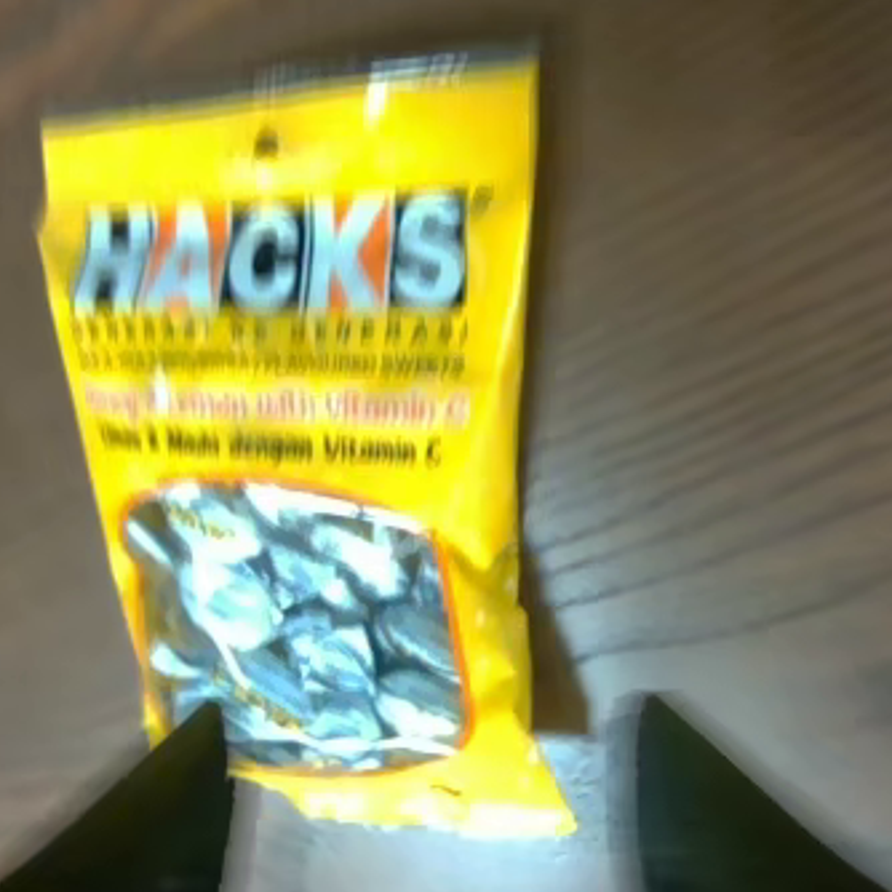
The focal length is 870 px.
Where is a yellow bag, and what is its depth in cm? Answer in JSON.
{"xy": [287, 220], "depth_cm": 17.2}
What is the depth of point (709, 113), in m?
0.161
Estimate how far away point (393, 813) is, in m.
0.201
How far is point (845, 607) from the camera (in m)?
0.182
